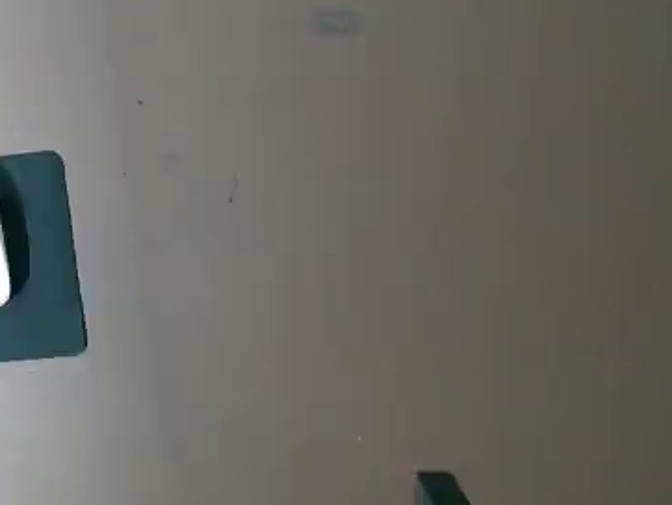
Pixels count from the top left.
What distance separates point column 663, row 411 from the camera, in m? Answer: 0.604 metres
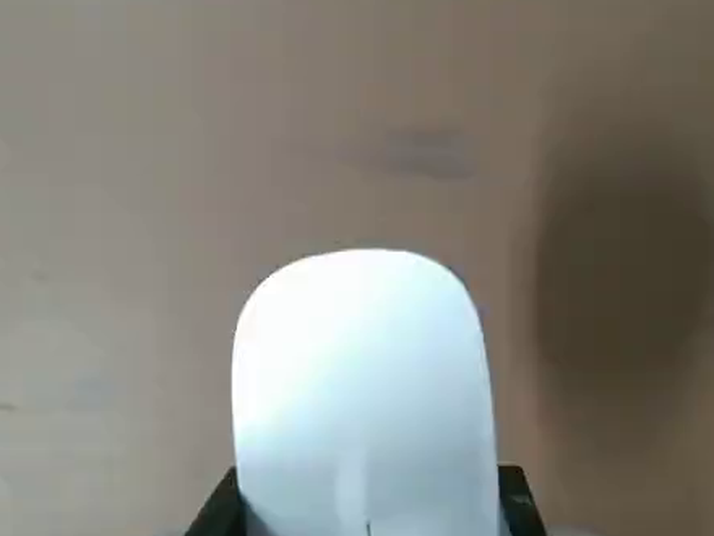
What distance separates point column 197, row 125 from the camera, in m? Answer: 0.256 metres
